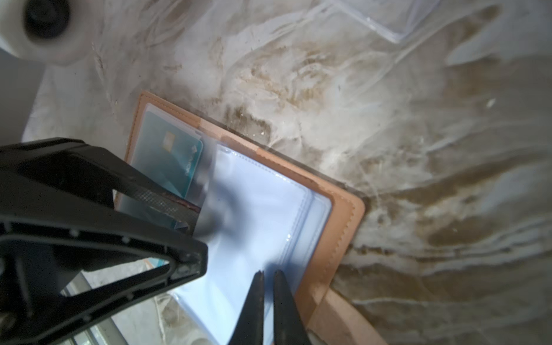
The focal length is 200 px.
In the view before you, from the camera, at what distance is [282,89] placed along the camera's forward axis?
0.338ft

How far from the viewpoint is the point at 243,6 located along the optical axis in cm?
11.2

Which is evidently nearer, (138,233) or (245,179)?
(138,233)

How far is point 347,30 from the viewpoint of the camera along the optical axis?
9.0 centimetres

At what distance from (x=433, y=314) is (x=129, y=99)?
0.222 metres

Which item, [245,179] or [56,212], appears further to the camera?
[245,179]

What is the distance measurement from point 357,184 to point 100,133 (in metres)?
0.214

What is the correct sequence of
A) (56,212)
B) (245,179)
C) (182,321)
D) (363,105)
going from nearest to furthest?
(56,212) → (363,105) → (245,179) → (182,321)

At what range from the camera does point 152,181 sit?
0.357ft

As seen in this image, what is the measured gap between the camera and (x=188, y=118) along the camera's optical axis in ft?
0.421

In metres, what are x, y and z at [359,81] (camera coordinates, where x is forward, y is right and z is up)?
(0.088, 0.037, 0.038)

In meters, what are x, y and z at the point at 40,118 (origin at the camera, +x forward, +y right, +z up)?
(0.226, -0.280, 0.060)

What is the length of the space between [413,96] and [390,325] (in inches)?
3.46

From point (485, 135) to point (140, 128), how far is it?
191 mm

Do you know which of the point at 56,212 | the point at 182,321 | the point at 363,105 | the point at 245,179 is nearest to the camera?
the point at 56,212

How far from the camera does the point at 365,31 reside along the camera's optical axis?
87mm

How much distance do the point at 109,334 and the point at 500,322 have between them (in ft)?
0.835

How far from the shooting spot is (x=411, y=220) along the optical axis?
81mm

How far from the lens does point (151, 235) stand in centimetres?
7.7

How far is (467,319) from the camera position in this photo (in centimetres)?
7.5

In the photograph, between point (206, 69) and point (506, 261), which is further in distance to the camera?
point (206, 69)

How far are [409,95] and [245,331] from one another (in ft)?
0.329

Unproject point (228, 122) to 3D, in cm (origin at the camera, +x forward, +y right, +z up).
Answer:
(11.7, -2.9, 2.8)
